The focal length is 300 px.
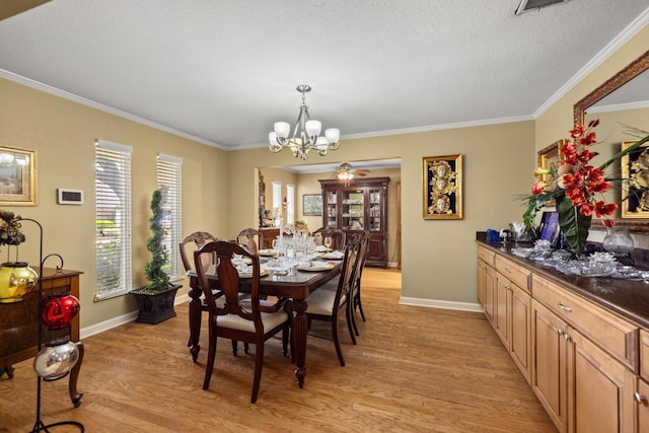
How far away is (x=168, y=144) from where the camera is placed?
13.7 ft

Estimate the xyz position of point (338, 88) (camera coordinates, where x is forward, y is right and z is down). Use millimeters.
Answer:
(2879, 132, -1236)

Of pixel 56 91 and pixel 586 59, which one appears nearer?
pixel 586 59

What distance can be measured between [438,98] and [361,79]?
989 mm

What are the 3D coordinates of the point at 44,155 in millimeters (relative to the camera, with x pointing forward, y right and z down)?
(2822, -2660, -577)

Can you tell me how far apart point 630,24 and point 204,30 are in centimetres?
277

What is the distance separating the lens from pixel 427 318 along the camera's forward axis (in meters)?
3.63

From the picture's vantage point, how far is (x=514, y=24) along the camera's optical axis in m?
1.93

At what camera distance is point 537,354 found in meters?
1.84

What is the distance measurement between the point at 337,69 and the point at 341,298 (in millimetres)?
2002

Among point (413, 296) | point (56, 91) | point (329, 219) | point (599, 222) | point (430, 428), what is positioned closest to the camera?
point (430, 428)

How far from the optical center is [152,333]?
10.6 ft

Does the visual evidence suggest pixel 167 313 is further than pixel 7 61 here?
Yes

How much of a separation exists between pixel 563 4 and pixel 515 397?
2.51 m

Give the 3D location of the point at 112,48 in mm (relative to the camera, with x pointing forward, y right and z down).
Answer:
(2174, -1552, -1230)

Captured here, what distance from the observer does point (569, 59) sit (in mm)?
2363

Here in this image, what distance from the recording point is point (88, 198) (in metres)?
3.19

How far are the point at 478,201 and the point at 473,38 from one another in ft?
7.74

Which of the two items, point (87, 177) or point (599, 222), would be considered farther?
point (87, 177)

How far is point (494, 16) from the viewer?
1.85 metres

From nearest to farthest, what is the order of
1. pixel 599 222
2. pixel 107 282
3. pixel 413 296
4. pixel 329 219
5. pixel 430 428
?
pixel 430 428 < pixel 599 222 < pixel 107 282 < pixel 413 296 < pixel 329 219

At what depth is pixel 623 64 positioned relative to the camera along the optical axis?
207cm

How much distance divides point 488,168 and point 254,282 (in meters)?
3.39
